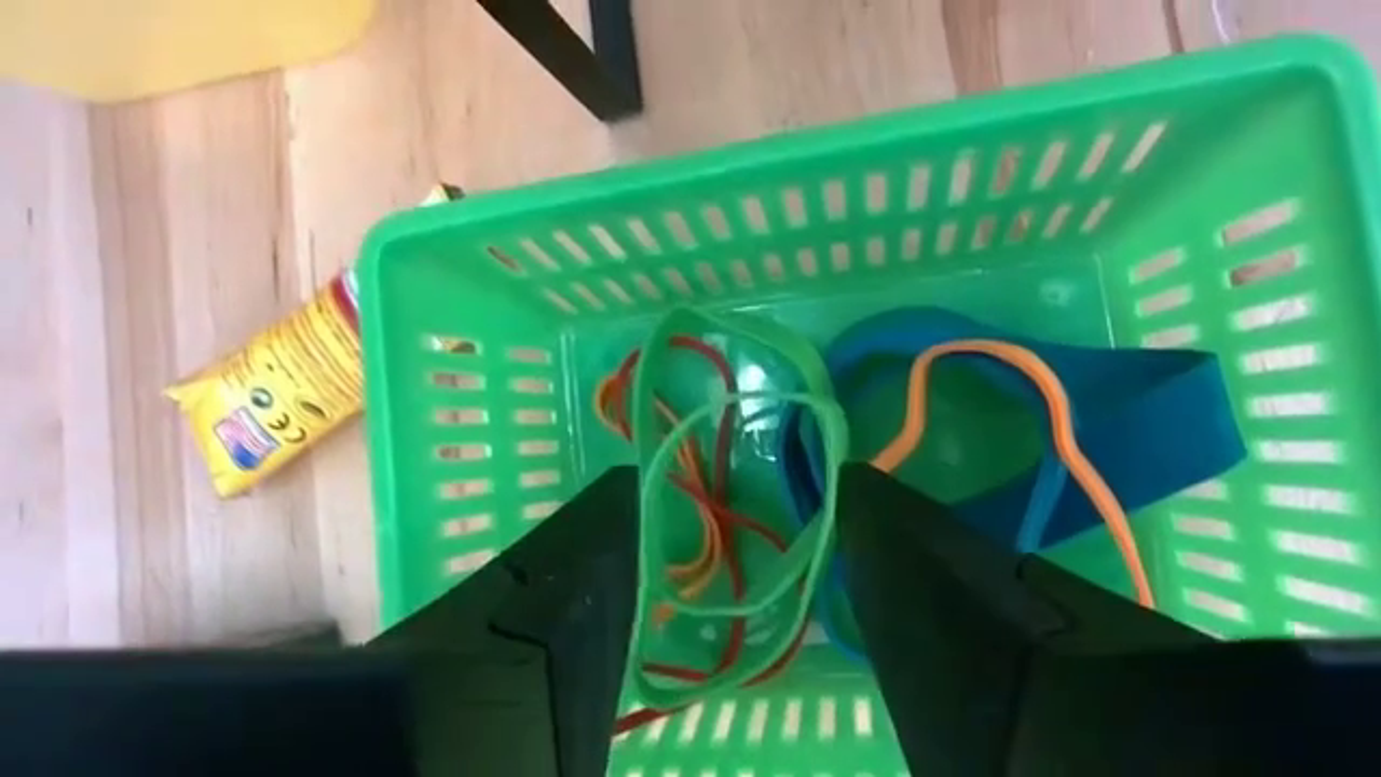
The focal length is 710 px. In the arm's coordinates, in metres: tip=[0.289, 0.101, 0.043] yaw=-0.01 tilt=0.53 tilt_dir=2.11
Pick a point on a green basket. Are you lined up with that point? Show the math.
Green basket: pixel (1129, 206)
Spot straight below the gripper: (786, 496)
Gap right in the picture ~ 0.063 m
Gap up in the picture ~ 0.054 m
Picture right, in the arm's axes = (cos(yaw), sin(yaw)) = (cos(-0.01), sin(-0.01)) = (1.000, -0.010)
Picture up, in the arm's axes = (-sin(yaw), cos(yaw)) = (0.010, 1.000)
Move = gap right * picture right + gap up * picture up = 0.063 * (1.000, -0.010) + 0.054 * (0.010, 1.000) = (0.064, 0.053) m
New position = tip + move = (0.289, 0.101) + (0.064, 0.053) = (0.353, 0.154) m
Length of the move = sqrt(0.064**2 + 0.053**2) = 0.083 m
Lined up (within 0.02 m)? 0.083 >= 0.02, so no
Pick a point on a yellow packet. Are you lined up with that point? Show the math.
Yellow packet: pixel (275, 396)
Spot straight below the gripper: (786, 496)
Gap right in the picture ~ -0.124 m
Gap up in the picture ~ 0.022 m
Picture right, in the arm's axes = (cos(yaw), sin(yaw)) = (cos(-0.01), sin(-0.01)) = (1.000, -0.010)
Picture up, in the arm's axes = (-sin(yaw), cos(yaw)) = (0.010, 1.000)
Move = gap right * picture right + gap up * picture up = -0.124 * (1.000, -0.010) + 0.022 * (0.010, 1.000) = (-0.124, 0.023) m
New position = tip + move = (0.289, 0.101) + (-0.124, 0.023) = (0.165, 0.124) m
Length of the move = sqrt((-0.124)**2 + 0.023**2) = 0.126 m
Lined up (within 0.02 m)? 0.126 >= 0.02, so no
